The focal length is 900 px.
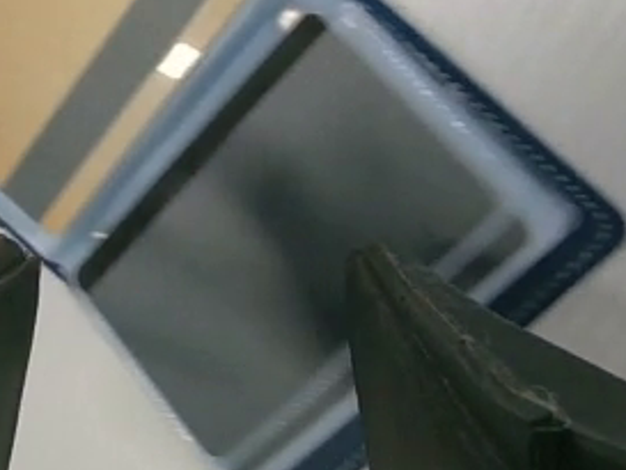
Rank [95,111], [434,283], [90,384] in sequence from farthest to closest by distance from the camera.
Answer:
[90,384], [95,111], [434,283]

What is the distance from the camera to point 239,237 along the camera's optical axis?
21.1 centimetres

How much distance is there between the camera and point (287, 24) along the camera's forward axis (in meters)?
0.198

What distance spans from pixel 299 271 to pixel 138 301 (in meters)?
0.042

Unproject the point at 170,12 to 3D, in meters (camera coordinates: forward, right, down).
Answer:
(0.202, -0.032, -0.050)

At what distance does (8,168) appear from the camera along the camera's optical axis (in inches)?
8.78

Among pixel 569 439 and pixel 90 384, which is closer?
pixel 569 439

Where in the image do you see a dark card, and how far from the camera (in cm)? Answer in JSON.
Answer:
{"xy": [290, 228], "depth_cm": 20.7}

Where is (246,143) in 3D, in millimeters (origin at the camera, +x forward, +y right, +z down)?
(207, -15, -20)

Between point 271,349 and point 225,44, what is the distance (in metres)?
0.072

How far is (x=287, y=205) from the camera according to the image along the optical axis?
0.206 m

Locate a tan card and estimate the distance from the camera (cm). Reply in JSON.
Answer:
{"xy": [76, 33], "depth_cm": 20.8}

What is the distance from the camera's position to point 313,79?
200 mm

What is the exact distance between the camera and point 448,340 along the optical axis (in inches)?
3.94

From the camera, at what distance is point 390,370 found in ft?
0.395

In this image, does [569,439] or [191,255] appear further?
[191,255]

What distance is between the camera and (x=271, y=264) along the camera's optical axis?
211 millimetres

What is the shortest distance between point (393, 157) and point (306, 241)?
0.090 ft

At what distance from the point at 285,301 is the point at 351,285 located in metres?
0.064
